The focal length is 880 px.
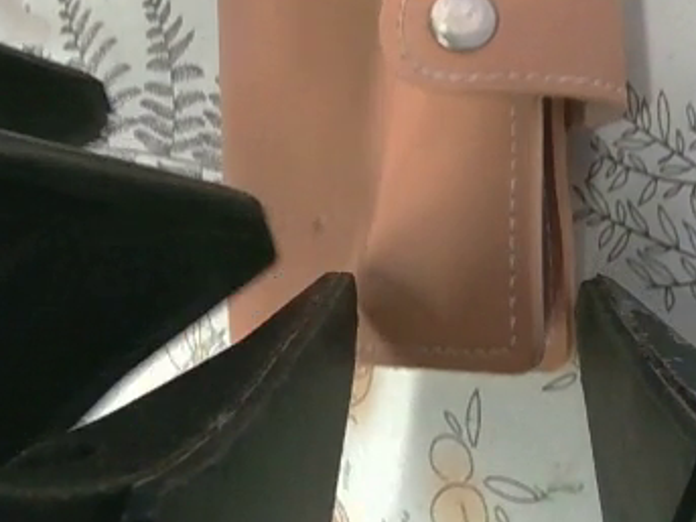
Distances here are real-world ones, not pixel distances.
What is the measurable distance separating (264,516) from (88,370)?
0.04 meters

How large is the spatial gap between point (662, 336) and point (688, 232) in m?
0.04

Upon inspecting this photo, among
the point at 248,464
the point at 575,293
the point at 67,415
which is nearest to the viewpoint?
the point at 248,464

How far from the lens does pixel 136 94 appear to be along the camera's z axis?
23.0cm

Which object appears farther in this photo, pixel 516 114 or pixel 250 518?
pixel 516 114

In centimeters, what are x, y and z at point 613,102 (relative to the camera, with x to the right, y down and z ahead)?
(4.1, -2.4, 13.1)

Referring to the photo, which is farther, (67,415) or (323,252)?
(323,252)

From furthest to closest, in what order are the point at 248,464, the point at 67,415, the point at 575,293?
1. the point at 575,293
2. the point at 67,415
3. the point at 248,464

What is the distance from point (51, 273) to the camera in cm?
11.0

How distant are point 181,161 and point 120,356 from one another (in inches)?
4.15

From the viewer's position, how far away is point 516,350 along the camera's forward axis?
0.13m

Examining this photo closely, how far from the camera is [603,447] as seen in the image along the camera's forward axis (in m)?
0.12

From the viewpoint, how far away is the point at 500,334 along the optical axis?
5.29 inches

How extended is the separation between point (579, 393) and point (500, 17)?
0.07 meters

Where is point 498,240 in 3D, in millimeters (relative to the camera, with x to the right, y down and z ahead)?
(23, -3, 133)

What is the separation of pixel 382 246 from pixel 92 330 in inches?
2.00

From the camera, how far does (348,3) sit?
153 mm

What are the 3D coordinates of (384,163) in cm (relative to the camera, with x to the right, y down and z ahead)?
(0.7, -1.7, 14.8)

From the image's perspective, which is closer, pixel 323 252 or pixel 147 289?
pixel 147 289

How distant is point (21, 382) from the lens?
0.372 ft

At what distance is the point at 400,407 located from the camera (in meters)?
0.18

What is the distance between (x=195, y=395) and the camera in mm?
95

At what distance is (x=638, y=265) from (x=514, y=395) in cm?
3.4
